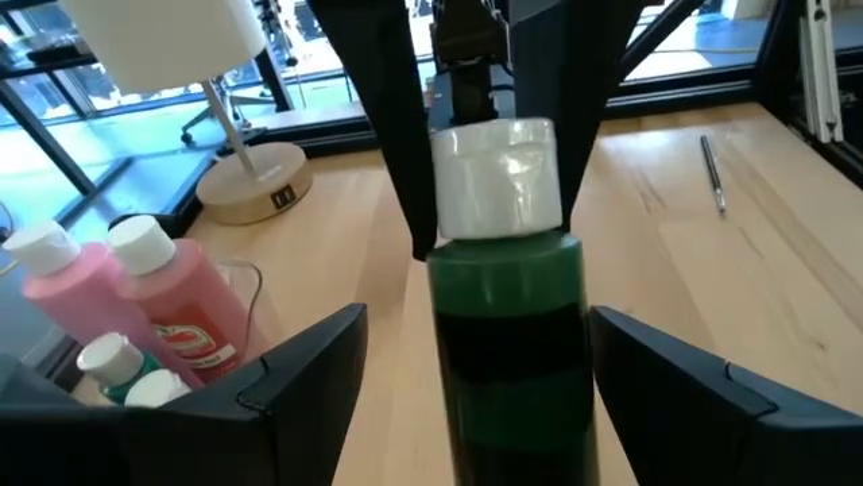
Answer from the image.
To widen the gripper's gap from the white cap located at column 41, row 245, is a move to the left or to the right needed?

right

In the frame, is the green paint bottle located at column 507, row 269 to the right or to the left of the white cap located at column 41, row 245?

right

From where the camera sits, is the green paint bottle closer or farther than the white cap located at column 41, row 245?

closer

